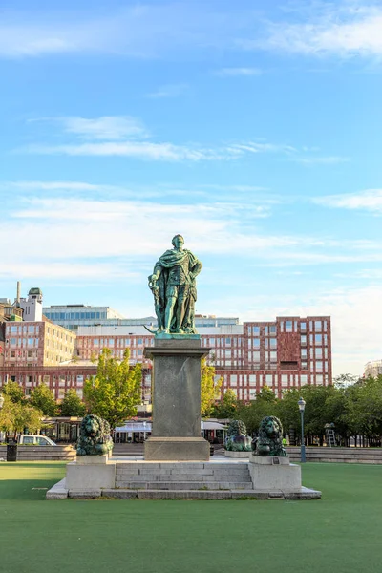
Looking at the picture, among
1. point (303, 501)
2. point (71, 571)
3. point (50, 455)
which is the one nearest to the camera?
point (71, 571)

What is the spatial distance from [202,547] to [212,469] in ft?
27.0

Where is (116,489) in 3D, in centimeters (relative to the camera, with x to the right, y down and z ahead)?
(-189, 511, 1820)

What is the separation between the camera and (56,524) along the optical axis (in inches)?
526

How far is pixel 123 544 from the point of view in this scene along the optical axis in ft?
37.1

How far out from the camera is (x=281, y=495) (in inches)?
707

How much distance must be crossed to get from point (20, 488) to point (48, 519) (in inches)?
295

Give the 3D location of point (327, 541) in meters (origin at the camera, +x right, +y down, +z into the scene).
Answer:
(2.23, 4.17, 11.84)

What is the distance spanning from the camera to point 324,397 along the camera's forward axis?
63500 millimetres

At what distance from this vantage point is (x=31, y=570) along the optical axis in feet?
31.0

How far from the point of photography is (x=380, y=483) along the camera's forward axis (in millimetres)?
24375

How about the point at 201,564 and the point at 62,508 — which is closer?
the point at 201,564

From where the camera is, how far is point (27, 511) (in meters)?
15.4

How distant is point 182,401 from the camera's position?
21.2m

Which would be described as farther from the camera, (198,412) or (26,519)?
(198,412)

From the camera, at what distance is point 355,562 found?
401 inches

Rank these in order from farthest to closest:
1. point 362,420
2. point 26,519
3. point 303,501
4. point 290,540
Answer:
point 362,420 > point 303,501 > point 26,519 > point 290,540

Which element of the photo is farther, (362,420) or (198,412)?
(362,420)

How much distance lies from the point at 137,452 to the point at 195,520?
4188 centimetres

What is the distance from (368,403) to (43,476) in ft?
96.6

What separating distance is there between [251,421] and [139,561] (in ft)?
224

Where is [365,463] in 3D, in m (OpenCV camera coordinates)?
(9.41, 9.56, 39.03)

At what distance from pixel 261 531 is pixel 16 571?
193 inches
